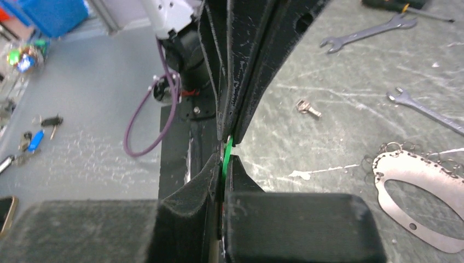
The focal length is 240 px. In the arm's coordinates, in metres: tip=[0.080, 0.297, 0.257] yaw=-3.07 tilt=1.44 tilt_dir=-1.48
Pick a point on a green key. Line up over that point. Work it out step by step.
Green key: pixel (227, 155)
Spot straight below the gripper: (257, 231)
Gap right in the image ≈ 0.004 m
Gap up in the image ≈ -0.003 m
Image right, in the arm's axes = (cos(yaw), sin(yaw)) = (cos(-3.07), sin(-3.07)) = (-0.997, -0.072)
Image up, in the arm's axes = (-sin(yaw), cos(yaw)) = (0.072, -0.997)
Move = gap right · image right + gap up · image up = 0.004 · (-0.997, -0.072) + (-0.003) · (0.072, -0.997) = (-0.004, 0.003) m
Target = tip + move = (0.080, 0.297) + (-0.004, 0.003) = (0.076, 0.300) m
Distance to move = √((-0.004)² + 0.003²) = 0.005 m
Lined up before the move (within 0.02 m)? 0.005 < 0.02, so yes
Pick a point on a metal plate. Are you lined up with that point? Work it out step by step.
Metal plate: pixel (421, 186)
Spot straight below the gripper: (257, 231)
Gap right in the image ≈ 0.252 m
Gap up in the image ≈ 0.056 m
Image right, in the arm's axes = (cos(yaw), sin(yaw)) = (cos(-3.07), sin(-3.07)) = (-0.997, -0.072)
Image up, in the arm's axes = (-sin(yaw), cos(yaw)) = (0.072, -0.997)
Move = gap right · image right + gap up · image up = 0.252 · (-0.997, -0.072) + 0.056 · (0.072, -0.997) = (-0.247, -0.074) m
Target = tip + move = (0.080, 0.297) + (-0.247, -0.074) = (-0.167, 0.223) m
Distance to move = √((-0.247)² + (-0.074)²) = 0.258 m
Lined up (within 0.02 m)? 0.258 ≥ 0.02, so no
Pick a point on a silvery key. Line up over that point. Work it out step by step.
Silvery key: pixel (308, 108)
Spot straight below the gripper: (257, 231)
Gap right in the image ≈ 0.109 m
Gap up in the image ≈ 0.217 m
Image right, in the arm's axes = (cos(yaw), sin(yaw)) = (cos(-3.07), sin(-3.07)) = (-0.997, -0.072)
Image up, in the arm's axes = (-sin(yaw), cos(yaw)) = (0.072, -0.997)
Move = gap right · image right + gap up · image up = 0.109 · (-0.997, -0.072) + 0.217 · (0.072, -0.997) = (-0.093, -0.224) m
Target = tip + move = (0.080, 0.297) + (-0.093, -0.224) = (-0.013, 0.073) m
Distance to move = √((-0.093)² + (-0.224)²) = 0.243 m
Lined up before the move (within 0.02 m)? 0.243 ≥ 0.02, so no
